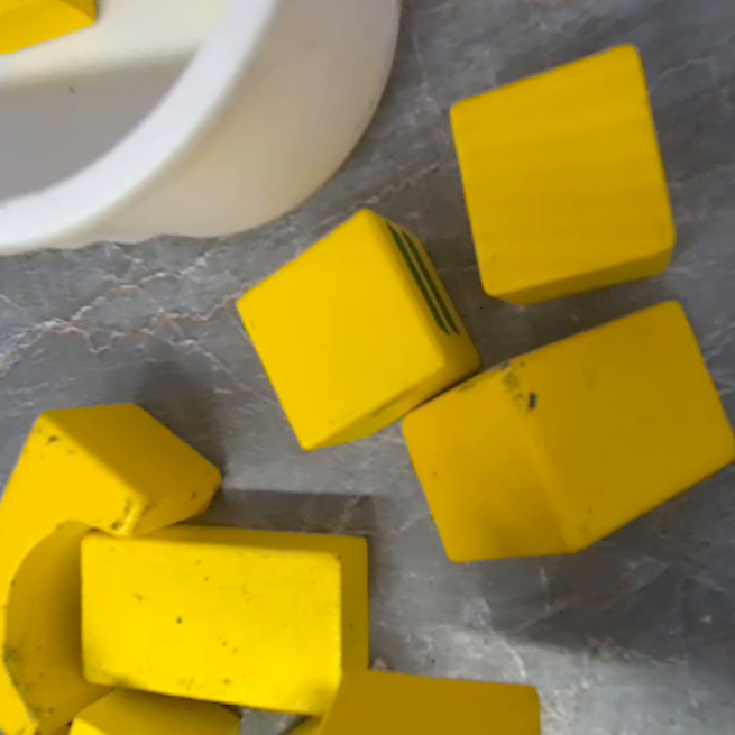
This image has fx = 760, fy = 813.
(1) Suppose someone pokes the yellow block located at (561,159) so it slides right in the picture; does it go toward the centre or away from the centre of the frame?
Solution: Away from the centre
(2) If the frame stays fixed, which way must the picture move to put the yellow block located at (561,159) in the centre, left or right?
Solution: Left
